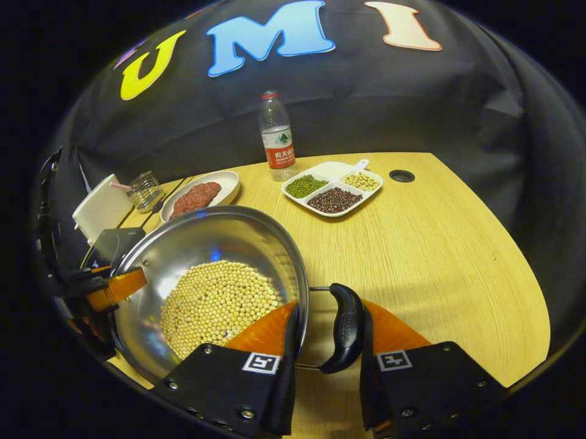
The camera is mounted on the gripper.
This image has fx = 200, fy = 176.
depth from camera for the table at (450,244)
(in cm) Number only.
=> 19.9
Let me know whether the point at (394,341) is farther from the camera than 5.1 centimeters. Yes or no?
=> Yes.
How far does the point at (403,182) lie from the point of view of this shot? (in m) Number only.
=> 0.334
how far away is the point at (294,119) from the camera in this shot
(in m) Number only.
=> 0.452
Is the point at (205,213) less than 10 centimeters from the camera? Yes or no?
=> No.
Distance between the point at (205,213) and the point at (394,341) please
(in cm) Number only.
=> 25.4
